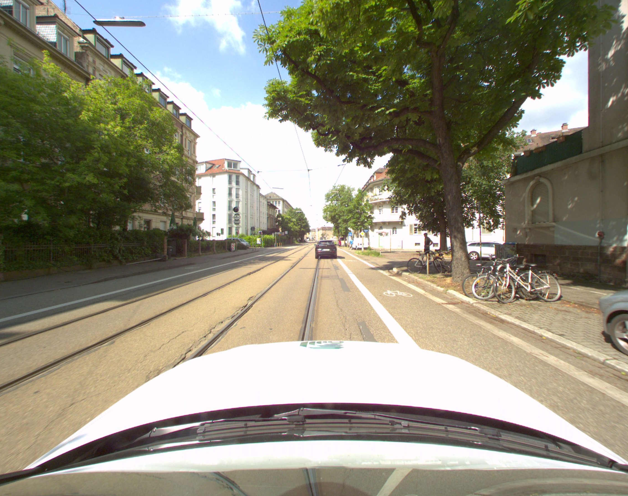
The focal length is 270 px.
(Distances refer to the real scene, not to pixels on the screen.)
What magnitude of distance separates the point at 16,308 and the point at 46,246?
6842 mm

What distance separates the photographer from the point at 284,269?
1425 cm

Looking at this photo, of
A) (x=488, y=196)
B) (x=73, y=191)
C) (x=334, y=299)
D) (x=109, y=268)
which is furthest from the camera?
(x=488, y=196)

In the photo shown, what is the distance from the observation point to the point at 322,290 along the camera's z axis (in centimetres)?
823

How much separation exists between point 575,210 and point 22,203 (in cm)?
2034

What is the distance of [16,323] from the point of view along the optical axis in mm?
5193

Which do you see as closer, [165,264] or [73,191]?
[73,191]

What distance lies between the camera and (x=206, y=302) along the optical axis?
6.73m

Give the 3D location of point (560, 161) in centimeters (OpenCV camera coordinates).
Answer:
(896, -309, 954)

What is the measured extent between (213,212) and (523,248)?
180 feet

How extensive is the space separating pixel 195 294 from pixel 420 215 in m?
20.2

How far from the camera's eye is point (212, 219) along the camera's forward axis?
57222mm

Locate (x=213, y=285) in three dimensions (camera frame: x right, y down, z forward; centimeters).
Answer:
(-342, 125, 933)

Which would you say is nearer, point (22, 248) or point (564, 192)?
point (564, 192)

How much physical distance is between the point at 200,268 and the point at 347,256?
45.2 ft

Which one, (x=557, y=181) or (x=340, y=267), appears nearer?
(x=557, y=181)

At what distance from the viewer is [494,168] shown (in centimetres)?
1999

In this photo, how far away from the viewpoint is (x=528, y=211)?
441 inches

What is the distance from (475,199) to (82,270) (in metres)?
25.8

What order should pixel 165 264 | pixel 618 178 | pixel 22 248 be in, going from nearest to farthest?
pixel 618 178, pixel 22 248, pixel 165 264

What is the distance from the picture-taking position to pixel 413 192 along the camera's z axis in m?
13.1

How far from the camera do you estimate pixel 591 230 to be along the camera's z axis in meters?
8.58

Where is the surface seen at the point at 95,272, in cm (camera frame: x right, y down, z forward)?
(-1011, 110, 1274)
